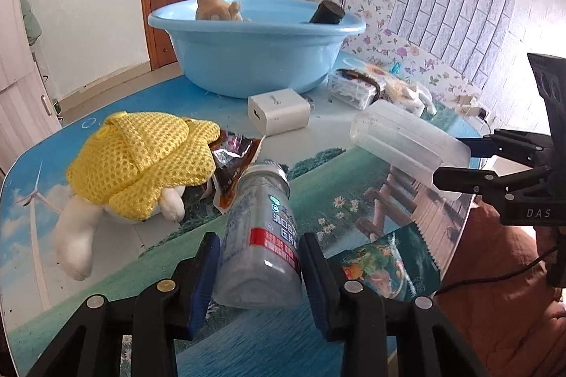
Question: Let's figure out how wide the white charger is.
[a] 1.5 inches [b] 2.2 inches
Answer: b

Question: Estimate the real-world distance between the white charger at (277, 111) and the plush toy at (211, 8).
[a] 6.6 inches [b] 4.3 inches
Answer: b

